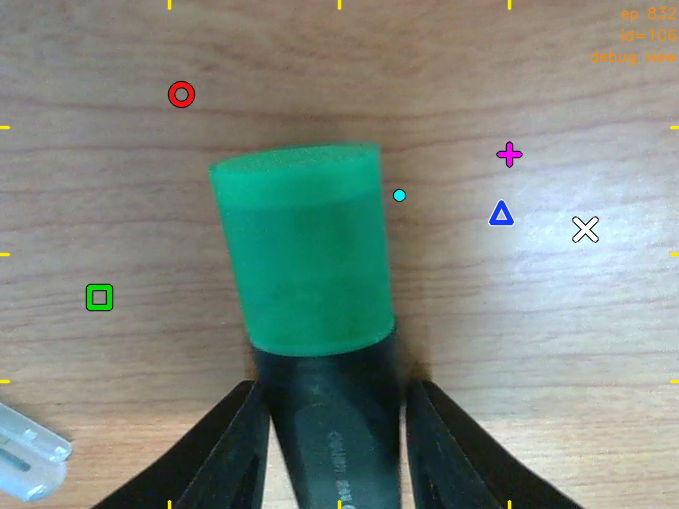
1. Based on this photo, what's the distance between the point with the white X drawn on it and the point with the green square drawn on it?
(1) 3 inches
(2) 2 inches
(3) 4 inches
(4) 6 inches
3
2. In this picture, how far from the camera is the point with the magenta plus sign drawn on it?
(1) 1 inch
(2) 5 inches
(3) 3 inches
3
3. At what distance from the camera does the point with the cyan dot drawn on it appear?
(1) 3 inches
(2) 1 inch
1
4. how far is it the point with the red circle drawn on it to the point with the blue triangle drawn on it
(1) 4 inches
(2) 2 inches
2
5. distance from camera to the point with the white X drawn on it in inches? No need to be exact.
3 inches
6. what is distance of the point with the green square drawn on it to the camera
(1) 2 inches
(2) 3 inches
2
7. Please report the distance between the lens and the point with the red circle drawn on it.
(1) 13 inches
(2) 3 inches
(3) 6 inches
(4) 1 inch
2
